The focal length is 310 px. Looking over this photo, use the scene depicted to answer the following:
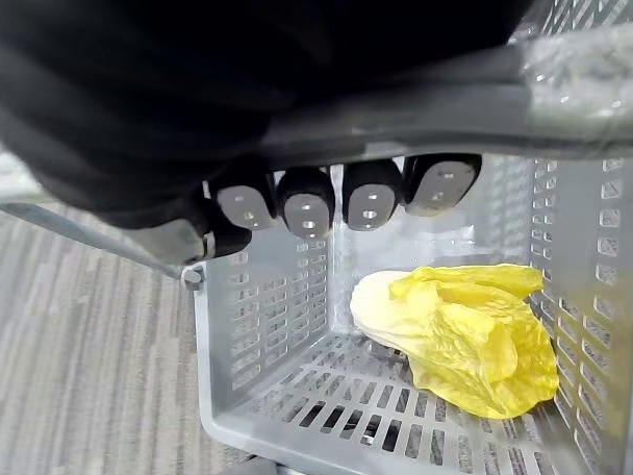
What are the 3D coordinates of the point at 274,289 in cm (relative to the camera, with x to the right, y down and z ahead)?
(-4.0, 4.9, 29.7)

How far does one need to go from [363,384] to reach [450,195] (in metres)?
0.24

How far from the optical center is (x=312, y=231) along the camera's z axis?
95 millimetres

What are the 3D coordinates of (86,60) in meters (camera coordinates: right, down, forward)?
(-0.032, -0.025, 0.044)

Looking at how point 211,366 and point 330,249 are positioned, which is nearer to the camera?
point 211,366

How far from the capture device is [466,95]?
0.193 feet

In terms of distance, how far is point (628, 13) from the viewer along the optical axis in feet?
0.43

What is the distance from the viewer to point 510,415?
0.710ft

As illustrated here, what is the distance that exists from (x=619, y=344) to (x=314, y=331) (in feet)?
0.90

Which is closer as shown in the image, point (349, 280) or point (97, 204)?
point (97, 204)

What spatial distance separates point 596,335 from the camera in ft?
0.50

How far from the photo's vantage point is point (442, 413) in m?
0.24

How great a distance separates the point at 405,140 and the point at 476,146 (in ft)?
0.05

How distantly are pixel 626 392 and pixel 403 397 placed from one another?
15.8 cm

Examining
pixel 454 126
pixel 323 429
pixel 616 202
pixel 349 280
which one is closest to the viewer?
pixel 454 126

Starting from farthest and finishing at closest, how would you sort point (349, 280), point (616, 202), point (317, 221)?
point (349, 280) > point (616, 202) > point (317, 221)

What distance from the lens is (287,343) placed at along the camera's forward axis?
31.8cm

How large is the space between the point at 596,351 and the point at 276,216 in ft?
0.56

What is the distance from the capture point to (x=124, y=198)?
0.208 ft

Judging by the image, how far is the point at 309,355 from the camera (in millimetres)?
332

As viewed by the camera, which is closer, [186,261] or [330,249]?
[186,261]

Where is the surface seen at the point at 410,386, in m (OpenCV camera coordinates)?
(0.080, 0.127, 0.266)
